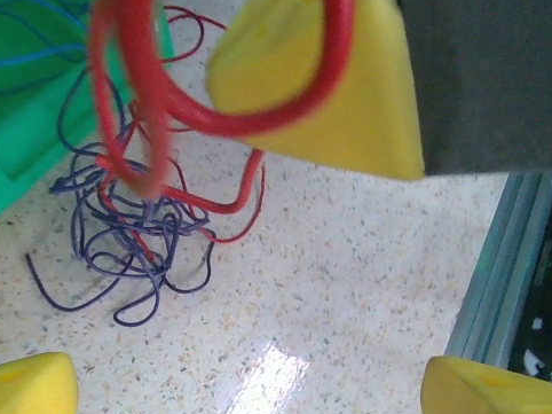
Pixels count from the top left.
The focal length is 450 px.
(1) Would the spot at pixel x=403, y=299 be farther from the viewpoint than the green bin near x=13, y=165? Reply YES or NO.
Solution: YES
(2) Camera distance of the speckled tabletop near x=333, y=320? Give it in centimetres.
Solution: 26.2
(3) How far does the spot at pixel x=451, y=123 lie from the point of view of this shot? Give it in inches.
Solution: 2.9
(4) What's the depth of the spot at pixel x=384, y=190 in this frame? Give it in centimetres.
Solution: 31.4
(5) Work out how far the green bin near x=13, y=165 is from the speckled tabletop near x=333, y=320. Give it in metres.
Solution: 0.186
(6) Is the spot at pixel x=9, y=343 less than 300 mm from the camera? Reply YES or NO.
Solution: YES
